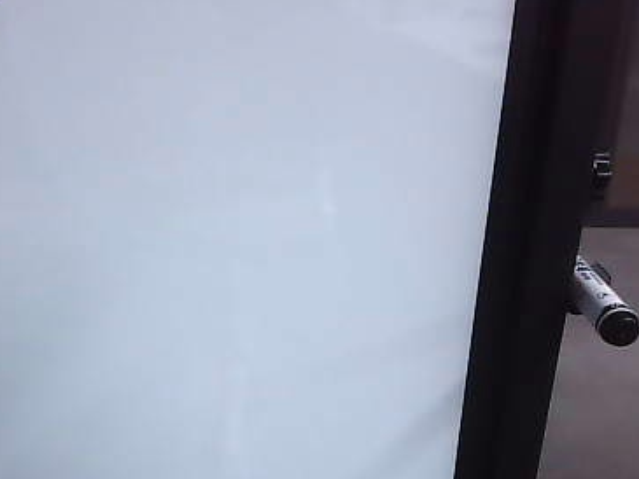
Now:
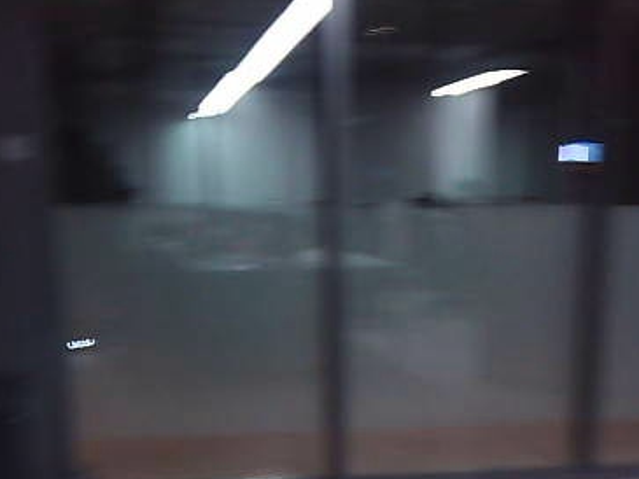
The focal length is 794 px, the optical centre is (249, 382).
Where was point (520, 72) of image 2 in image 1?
out of view
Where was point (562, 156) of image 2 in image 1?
out of view
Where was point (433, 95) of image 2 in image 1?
out of view
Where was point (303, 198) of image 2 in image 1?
out of view
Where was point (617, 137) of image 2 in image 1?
out of view
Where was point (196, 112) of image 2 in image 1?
out of view
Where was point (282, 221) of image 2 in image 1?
out of view
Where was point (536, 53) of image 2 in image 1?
out of view
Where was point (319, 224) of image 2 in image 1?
out of view
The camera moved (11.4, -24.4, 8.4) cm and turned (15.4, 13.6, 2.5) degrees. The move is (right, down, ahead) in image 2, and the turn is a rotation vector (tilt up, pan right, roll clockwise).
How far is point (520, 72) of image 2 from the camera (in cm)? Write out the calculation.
In image 1: out of view, so can't triangulate
Depth by eye ~ 245.4 cm
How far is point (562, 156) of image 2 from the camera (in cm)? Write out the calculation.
In image 1: out of view, so can't triangulate
Depth by eye ~ 251.7 cm
